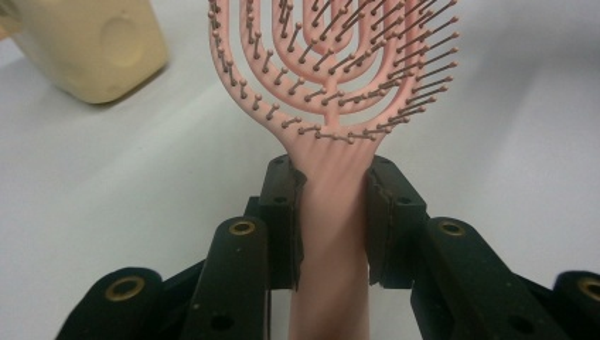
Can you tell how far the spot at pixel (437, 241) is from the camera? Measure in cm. Maybe 6.7 centimetres.
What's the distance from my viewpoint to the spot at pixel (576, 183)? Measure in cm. I'd say 19.3 centimetres.
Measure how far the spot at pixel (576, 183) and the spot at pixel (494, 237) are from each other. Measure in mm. It's about 74 millimetres.
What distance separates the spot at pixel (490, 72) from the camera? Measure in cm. Looks like 25.7 centimetres.
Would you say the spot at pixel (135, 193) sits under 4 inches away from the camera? no
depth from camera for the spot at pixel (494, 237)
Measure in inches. Roughly 6.8 inches.
